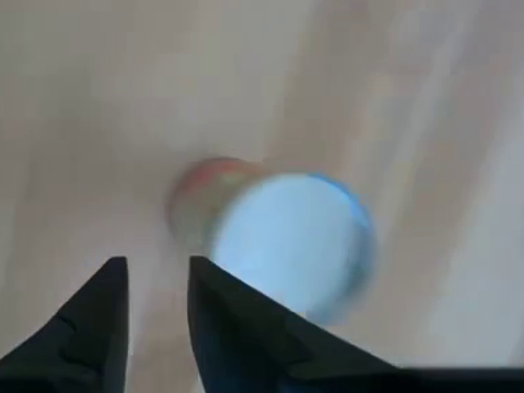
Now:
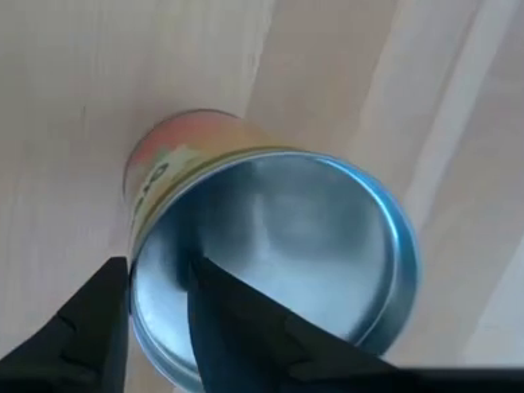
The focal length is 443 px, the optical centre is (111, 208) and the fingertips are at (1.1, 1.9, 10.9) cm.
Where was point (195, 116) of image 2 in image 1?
[223, 162]
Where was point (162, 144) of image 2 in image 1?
[200, 181]
